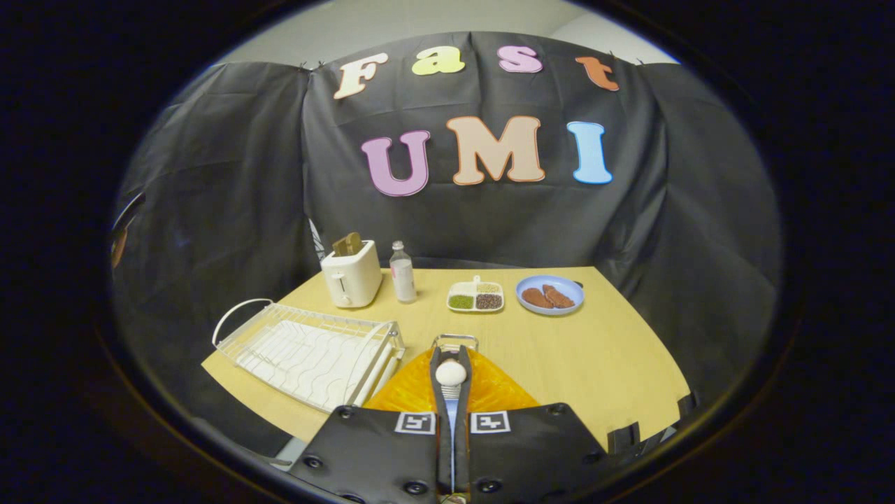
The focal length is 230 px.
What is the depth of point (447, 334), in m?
0.494
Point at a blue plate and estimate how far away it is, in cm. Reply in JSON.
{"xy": [570, 289], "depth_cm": 60.9}
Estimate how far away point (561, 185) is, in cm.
75.0
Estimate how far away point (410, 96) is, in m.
0.700
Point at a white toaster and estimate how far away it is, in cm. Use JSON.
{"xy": [352, 274], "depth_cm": 58.1}
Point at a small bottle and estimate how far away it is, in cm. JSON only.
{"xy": [402, 264], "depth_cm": 61.0}
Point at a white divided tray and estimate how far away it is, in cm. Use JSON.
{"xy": [473, 288], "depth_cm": 68.5}
